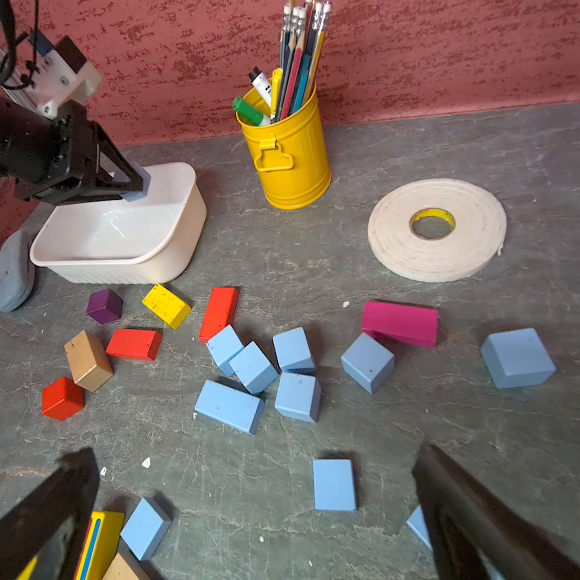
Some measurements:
Prompt: To widen the gap between the loose blue blocks and the magenta block at pixel (398, 324), which way in the picture should the loose blue blocks be slid, right or left?
[1] right
[2] left
Response: [2]

Prompt: If the arm carries something sideways from the magenta block at pixel (398, 324) to the loose blue blocks, which direction does it move across the picture, left or right?
[1] right
[2] left
Response: [2]

